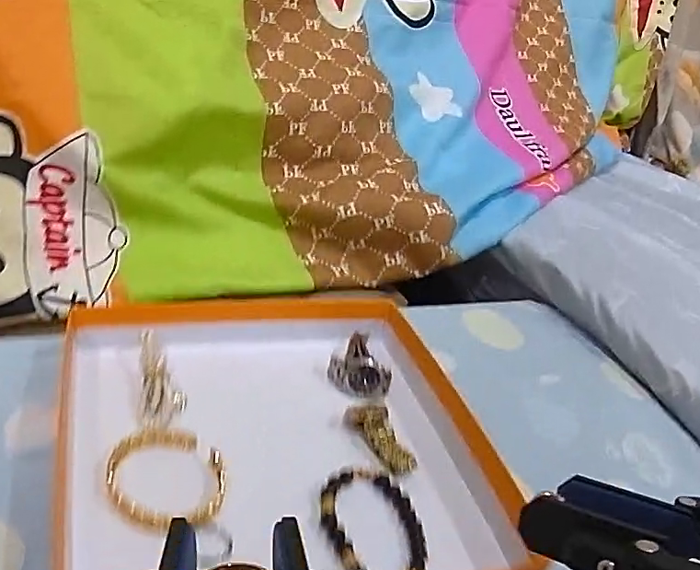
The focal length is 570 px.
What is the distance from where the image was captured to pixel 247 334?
0.35 meters

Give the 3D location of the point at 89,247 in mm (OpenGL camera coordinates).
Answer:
(-195, 34, -398)

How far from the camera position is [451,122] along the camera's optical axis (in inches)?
22.59

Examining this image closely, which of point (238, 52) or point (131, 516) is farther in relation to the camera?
point (238, 52)

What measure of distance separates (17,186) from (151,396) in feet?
0.68

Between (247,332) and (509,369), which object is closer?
(247,332)

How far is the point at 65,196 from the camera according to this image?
0.39m

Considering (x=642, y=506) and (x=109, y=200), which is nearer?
(x=642, y=506)

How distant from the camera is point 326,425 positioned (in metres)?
0.30

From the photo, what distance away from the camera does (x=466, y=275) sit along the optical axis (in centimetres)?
53.9

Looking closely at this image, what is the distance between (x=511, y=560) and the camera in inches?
9.59

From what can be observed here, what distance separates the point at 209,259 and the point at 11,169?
170 millimetres

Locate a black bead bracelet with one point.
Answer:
(371, 530)

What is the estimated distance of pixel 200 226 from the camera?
0.45 metres

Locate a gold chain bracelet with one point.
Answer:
(166, 477)

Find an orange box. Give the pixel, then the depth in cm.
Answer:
(463, 422), 29.6 cm

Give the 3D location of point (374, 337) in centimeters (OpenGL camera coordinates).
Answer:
(1.7, -3.4, -37.8)

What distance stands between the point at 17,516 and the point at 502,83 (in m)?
0.67

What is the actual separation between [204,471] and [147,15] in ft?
1.19

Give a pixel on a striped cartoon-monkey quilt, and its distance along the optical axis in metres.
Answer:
(140, 19), 0.406 metres

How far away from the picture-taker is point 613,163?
2.707 ft
